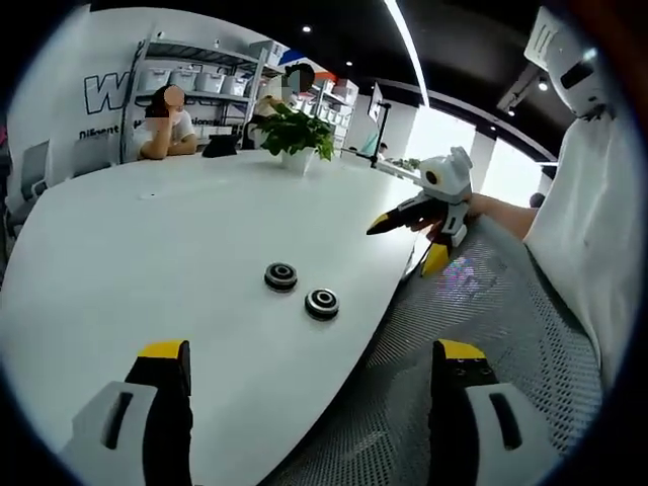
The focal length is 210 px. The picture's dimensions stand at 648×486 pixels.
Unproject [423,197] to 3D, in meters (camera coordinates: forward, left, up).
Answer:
(0.323, -0.177, 0.081)

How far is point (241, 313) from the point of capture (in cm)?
22.8

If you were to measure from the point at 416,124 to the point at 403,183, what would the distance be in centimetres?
465.6

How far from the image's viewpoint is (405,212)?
13.36 inches

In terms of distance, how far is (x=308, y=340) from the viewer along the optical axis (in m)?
0.220

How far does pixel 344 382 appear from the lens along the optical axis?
18.2 cm

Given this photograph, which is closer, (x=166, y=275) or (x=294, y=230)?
(x=166, y=275)

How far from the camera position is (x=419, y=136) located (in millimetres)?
4744

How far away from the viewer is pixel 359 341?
0.763ft

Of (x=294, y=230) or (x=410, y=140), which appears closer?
(x=294, y=230)

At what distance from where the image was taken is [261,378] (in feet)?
0.548

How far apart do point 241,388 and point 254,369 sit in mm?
25

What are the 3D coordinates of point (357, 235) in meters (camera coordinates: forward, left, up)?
(0.488, -0.090, 0.024)

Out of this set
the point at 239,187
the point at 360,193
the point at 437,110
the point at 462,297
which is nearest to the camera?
the point at 462,297

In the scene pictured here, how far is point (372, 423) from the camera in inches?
5.43

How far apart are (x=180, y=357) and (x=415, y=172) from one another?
476.2 cm

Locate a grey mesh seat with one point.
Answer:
[486,305]

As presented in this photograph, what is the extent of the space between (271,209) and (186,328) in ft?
1.207
